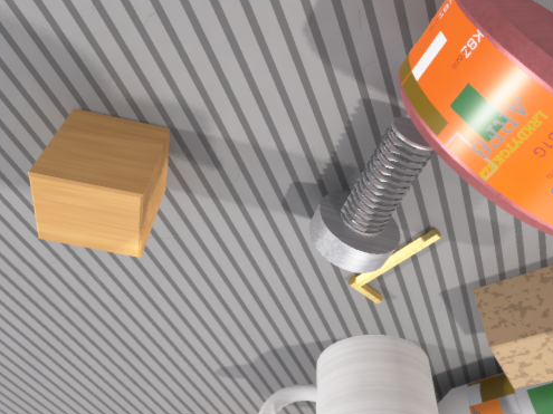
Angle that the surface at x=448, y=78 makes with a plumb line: 25 degrees
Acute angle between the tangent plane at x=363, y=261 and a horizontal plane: 9 degrees
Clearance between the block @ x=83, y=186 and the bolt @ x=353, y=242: 6.7 cm
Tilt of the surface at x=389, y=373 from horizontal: 90 degrees
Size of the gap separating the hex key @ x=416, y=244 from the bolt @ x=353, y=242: 2.1 cm
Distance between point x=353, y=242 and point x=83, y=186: 10.6 cm
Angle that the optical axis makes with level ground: 49 degrees
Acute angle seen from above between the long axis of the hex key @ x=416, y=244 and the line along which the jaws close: 51 degrees
